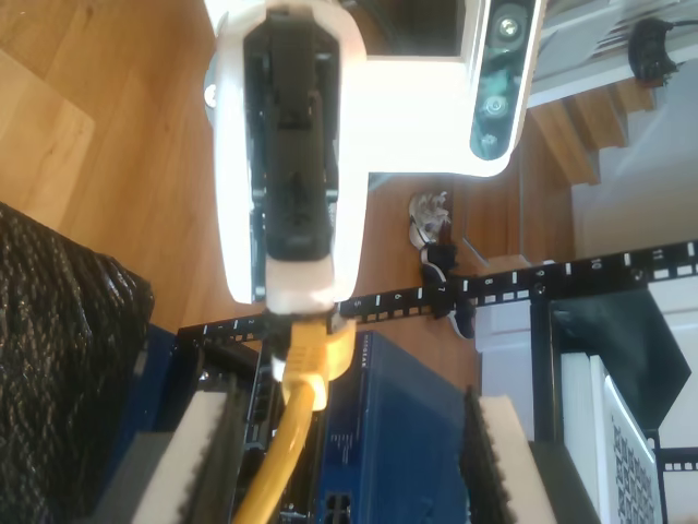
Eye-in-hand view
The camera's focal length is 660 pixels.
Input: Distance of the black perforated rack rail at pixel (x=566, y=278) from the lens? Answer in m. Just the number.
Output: 0.54
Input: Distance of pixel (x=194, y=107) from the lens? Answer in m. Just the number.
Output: 2.12
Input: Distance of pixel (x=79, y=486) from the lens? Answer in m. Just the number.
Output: 0.58
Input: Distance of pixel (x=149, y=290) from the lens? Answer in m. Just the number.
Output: 0.67
